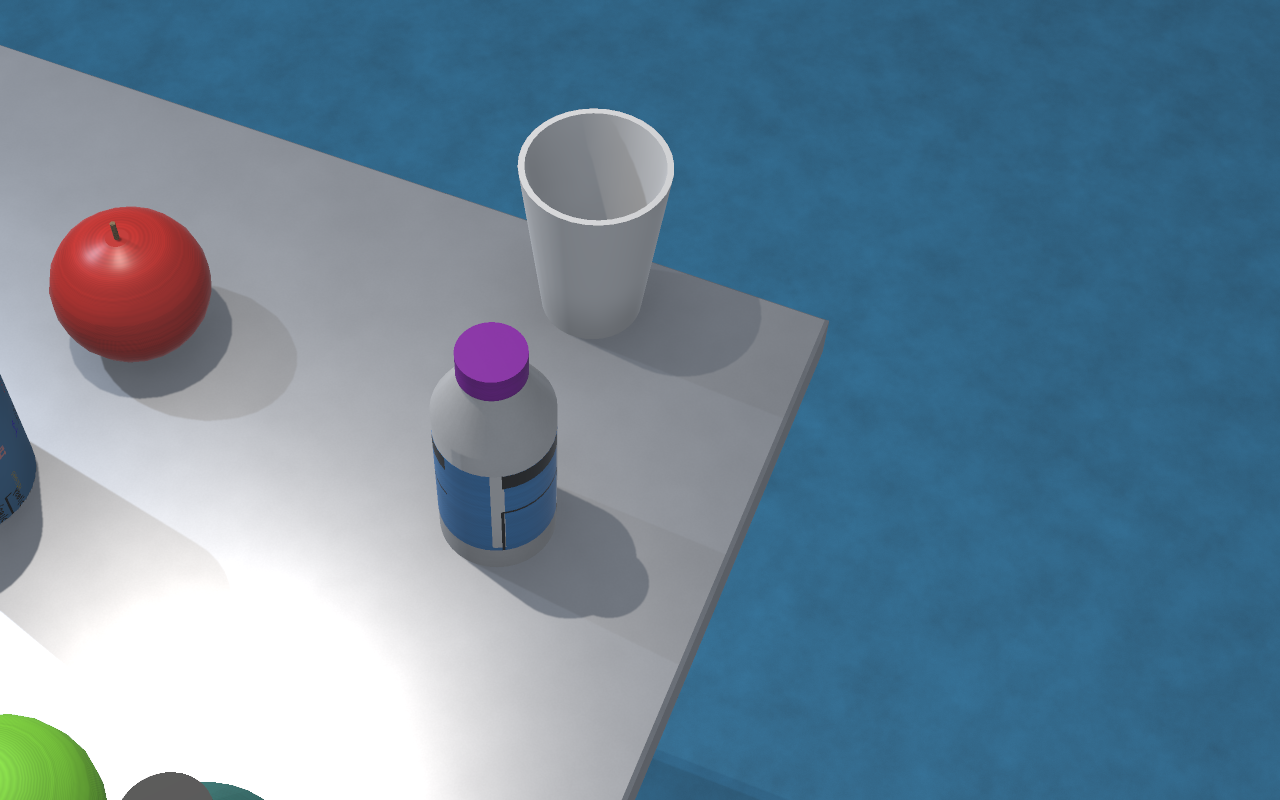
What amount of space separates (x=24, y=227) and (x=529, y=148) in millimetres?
275

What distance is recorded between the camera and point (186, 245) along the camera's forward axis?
827mm

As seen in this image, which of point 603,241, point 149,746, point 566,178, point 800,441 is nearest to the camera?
point 149,746

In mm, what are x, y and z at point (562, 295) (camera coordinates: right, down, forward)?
(-37, -50, 847)

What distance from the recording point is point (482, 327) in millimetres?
718

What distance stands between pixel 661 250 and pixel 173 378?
123.1cm

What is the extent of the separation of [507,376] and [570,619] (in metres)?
0.136

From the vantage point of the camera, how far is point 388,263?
897mm

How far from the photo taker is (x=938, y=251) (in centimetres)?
206.3

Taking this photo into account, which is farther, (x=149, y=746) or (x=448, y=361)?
(x=448, y=361)

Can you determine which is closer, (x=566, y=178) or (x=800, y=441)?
(x=566, y=178)

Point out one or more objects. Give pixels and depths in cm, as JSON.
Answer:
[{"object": "bottle", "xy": [495, 449], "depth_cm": 72.6}]

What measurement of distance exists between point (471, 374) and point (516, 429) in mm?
34

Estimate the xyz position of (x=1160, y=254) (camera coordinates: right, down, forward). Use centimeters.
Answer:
(60.5, -16.9, 207.5)

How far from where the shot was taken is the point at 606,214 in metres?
0.874

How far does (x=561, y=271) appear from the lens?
0.829 metres

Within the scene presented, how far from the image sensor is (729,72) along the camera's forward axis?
2.214m

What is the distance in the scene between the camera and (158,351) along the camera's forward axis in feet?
2.726
